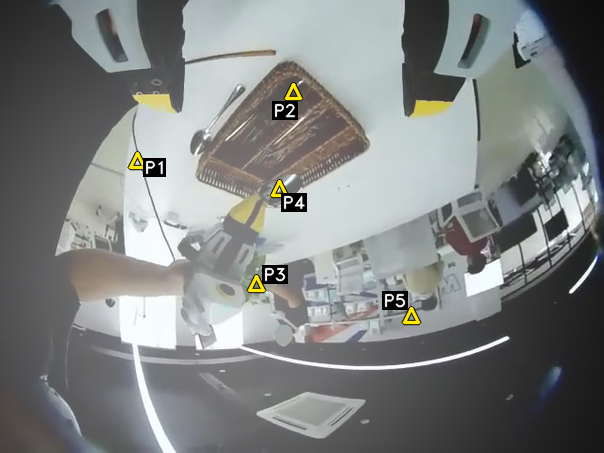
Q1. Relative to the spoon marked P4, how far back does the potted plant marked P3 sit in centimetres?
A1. 56.2 cm.

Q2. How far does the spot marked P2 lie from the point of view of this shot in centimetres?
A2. 31.8 cm.

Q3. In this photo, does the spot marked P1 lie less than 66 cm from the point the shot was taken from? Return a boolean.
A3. True

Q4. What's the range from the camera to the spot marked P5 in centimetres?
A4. 370.1 cm.

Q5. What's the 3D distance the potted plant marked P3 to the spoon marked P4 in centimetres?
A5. 67.6 cm.

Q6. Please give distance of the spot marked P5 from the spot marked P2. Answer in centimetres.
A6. 532.3 cm.

